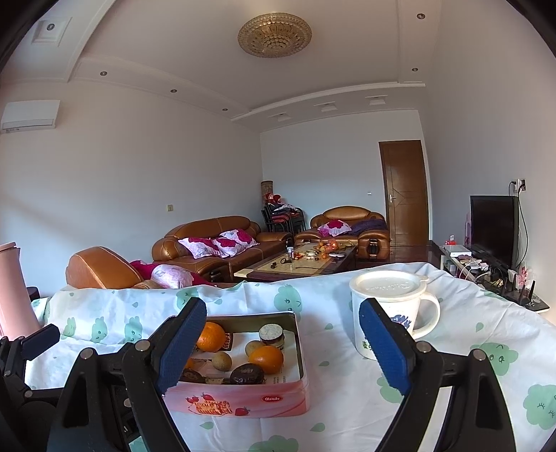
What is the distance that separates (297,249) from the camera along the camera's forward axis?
2404 millimetres

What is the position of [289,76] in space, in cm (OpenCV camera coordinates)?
(15.9, -227.6, 276.5)

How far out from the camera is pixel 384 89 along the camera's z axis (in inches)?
114.45

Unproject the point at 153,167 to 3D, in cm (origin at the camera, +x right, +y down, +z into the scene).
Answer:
(-168.3, -82.0, 257.4)

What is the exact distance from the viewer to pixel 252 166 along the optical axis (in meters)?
4.68

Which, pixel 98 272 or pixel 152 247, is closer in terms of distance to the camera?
pixel 98 272

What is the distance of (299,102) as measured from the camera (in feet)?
11.59

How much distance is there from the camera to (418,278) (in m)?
0.23

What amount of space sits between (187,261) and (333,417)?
91.64 inches

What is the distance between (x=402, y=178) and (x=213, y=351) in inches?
177.19

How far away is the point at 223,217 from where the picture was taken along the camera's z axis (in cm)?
350.0

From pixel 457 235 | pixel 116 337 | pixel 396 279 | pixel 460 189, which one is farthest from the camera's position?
pixel 457 235

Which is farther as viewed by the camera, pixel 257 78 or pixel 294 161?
pixel 294 161

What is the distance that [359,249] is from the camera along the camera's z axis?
3.20 meters

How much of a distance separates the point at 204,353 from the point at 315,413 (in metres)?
0.18

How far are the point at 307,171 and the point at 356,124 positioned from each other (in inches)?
58.29

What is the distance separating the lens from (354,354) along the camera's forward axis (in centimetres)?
24.2

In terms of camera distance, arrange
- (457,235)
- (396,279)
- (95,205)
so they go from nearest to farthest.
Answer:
(396,279) → (95,205) → (457,235)

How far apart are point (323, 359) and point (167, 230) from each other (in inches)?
116.87

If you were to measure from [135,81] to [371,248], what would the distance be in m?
4.19

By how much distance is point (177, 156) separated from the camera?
9.634 ft

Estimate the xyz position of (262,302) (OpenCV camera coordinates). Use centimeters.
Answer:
(-2.5, 12.5, 34.6)
